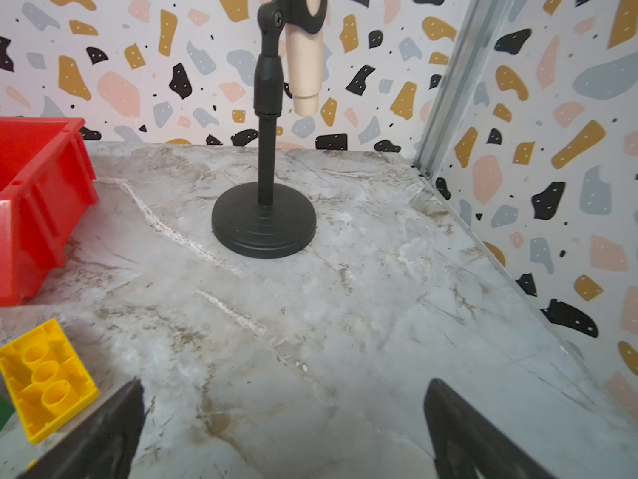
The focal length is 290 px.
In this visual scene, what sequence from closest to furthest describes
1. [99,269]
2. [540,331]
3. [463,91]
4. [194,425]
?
[194,425] → [99,269] → [540,331] → [463,91]

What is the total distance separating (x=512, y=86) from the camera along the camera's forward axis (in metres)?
0.393

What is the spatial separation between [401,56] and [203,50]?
287 mm

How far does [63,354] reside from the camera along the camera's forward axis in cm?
16.0

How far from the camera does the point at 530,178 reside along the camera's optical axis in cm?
37.5

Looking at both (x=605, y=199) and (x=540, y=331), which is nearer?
(x=540, y=331)

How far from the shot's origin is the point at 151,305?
0.698 ft

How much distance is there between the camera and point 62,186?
0.743 feet

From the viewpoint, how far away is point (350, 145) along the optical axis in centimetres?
50.3

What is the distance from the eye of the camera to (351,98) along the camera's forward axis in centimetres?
45.6

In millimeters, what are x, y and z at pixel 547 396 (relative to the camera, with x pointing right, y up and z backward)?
(157, -102, -223)

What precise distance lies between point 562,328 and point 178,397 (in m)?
0.381

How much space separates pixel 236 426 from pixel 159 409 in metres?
0.048

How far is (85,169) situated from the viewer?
10.17 inches

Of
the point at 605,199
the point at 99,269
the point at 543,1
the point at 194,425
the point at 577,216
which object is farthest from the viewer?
the point at 543,1

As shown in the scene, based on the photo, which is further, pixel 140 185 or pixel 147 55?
pixel 147 55

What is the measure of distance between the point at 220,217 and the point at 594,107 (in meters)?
0.383

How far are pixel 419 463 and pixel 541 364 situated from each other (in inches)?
5.23

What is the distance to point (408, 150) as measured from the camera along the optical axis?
528 millimetres

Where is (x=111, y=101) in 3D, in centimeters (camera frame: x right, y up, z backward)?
(-31.2, 19.4, -38.8)

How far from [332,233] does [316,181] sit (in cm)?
10.8

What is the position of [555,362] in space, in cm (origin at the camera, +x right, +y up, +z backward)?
(18.0, -8.8, -24.6)

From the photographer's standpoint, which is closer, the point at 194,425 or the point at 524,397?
the point at 194,425
